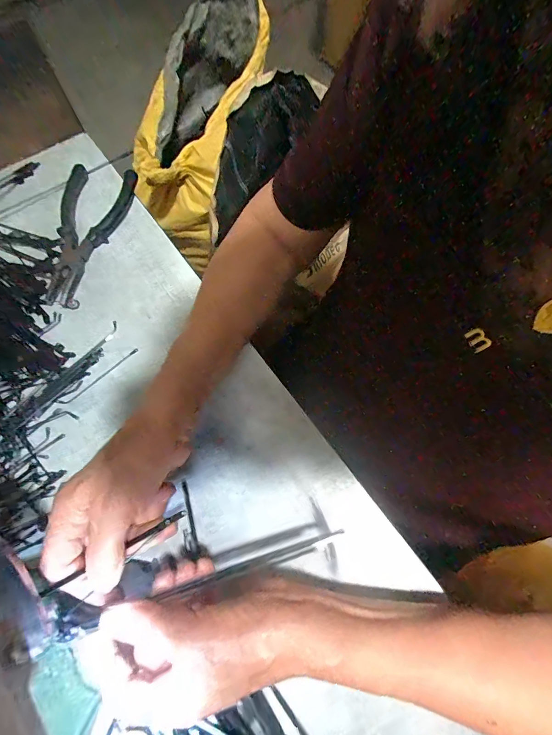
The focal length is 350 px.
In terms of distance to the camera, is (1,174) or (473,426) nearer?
(473,426)

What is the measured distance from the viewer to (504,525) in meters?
0.28

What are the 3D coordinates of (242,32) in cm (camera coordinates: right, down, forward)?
(-7.9, -80.0, 84.1)

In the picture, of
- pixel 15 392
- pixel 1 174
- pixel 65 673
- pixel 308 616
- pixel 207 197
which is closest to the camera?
pixel 308 616

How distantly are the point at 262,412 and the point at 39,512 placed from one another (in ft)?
0.68

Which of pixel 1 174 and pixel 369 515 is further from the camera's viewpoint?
pixel 1 174

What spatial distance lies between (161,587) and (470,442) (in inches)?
10.28

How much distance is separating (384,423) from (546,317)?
0.563ft

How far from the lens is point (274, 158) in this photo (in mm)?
679

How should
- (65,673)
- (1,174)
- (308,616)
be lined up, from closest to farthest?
(308,616) < (65,673) < (1,174)

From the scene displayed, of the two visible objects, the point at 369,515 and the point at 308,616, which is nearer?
the point at 308,616

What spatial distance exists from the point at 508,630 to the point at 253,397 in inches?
9.47

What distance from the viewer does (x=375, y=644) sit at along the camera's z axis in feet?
0.66

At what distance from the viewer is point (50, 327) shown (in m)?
0.36

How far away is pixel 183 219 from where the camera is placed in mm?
820

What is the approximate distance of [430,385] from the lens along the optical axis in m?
0.31

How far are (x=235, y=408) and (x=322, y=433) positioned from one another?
8.4 centimetres

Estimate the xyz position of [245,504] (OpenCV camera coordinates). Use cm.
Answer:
(-2.6, 11.8, 30.3)

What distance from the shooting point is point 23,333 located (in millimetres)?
353

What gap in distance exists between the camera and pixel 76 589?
22.6cm

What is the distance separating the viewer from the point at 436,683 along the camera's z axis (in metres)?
0.19

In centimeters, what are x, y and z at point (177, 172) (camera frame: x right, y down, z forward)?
(-20.3, -40.3, 72.8)

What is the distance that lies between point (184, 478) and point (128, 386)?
10.5 cm
